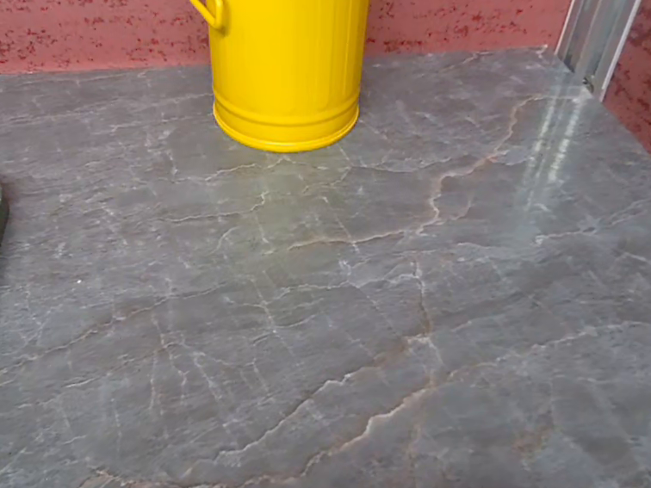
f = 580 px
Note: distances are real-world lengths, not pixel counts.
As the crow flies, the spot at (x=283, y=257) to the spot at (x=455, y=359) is 9.2 cm.
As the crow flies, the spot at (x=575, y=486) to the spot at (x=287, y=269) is 14.4 cm.
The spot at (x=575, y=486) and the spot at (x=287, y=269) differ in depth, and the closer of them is the spot at (x=575, y=486).
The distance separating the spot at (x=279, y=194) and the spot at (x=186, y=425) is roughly 13.7 cm.
